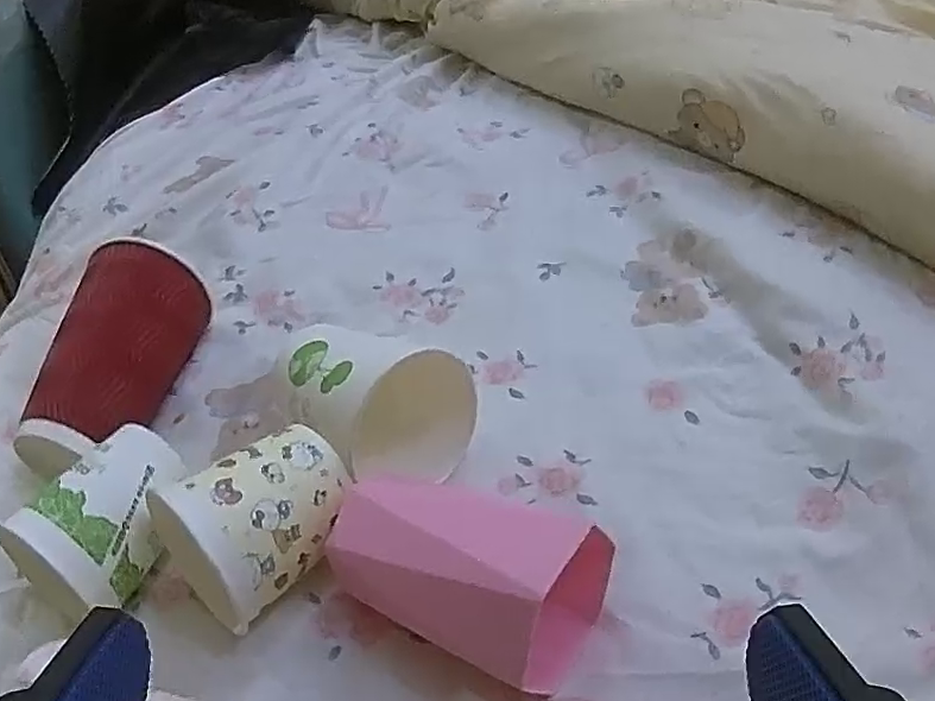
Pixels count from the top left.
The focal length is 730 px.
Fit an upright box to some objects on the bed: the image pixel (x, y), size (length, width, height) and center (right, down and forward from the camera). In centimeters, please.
- pink paper cup: [515, 592]; [9.7, 6.2, 6.0]; [-0.2, 8.3, 26.3] cm
- white paper cup: [240, 531]; [7.8, 4.7, 6.8]; [-7.8, 7.4, 28.0] cm

